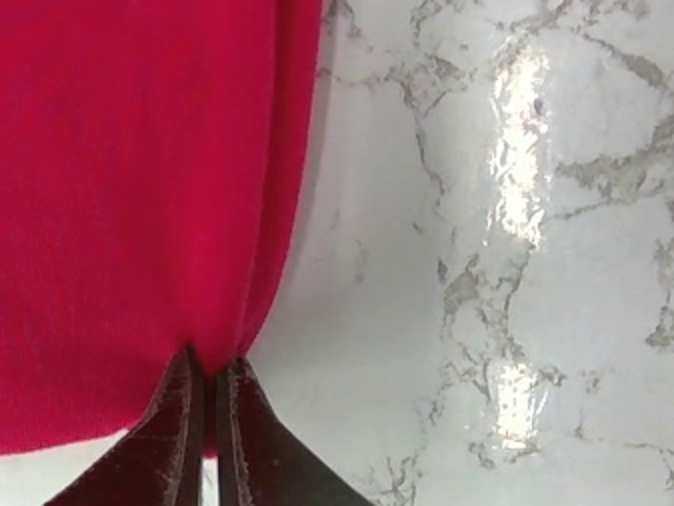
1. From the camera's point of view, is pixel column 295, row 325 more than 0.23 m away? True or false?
false
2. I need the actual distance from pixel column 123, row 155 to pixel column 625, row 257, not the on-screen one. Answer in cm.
8.8 cm
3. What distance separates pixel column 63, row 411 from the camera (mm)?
150 mm
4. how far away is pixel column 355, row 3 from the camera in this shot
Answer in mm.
131 mm
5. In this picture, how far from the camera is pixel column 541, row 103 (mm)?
134 mm
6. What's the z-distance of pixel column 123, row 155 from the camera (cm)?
13.3 cm
